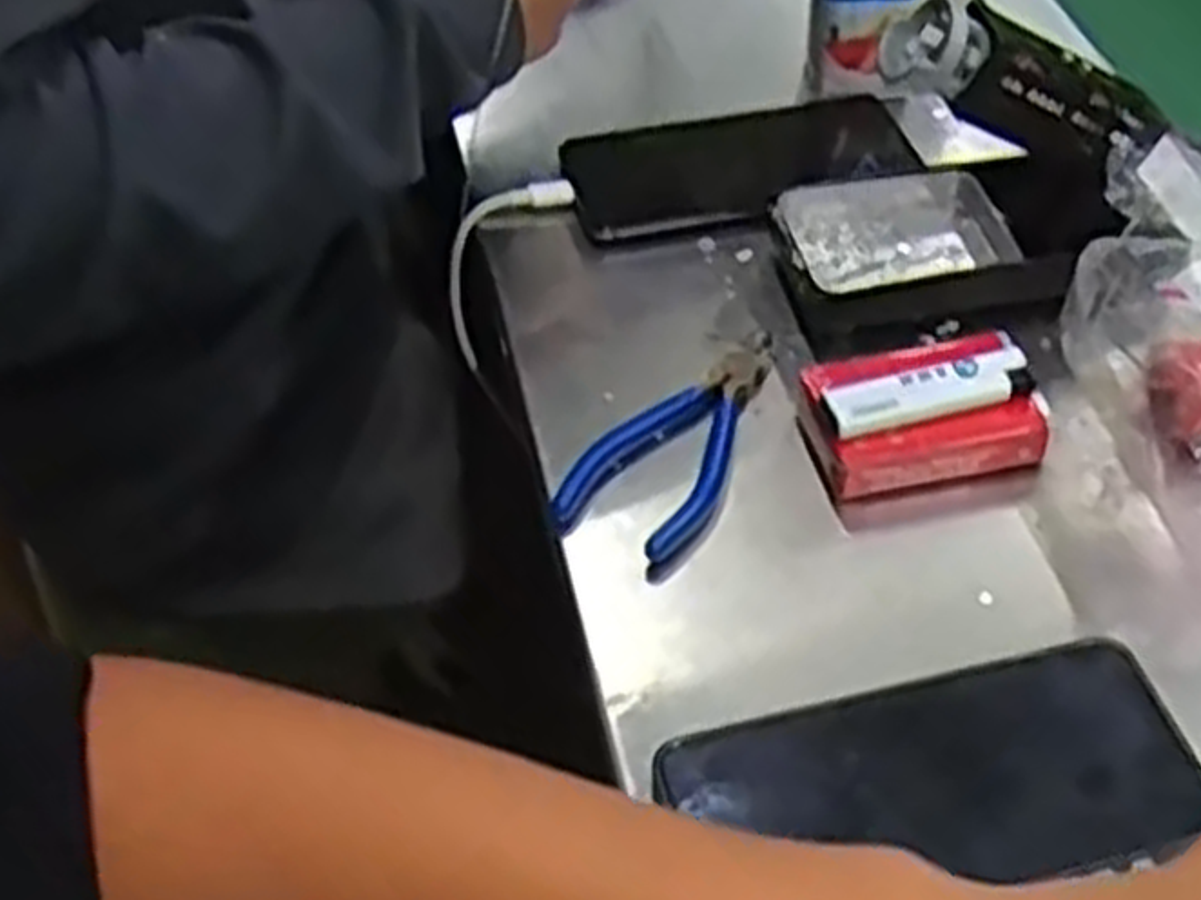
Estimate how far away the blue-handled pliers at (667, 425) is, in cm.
53.1
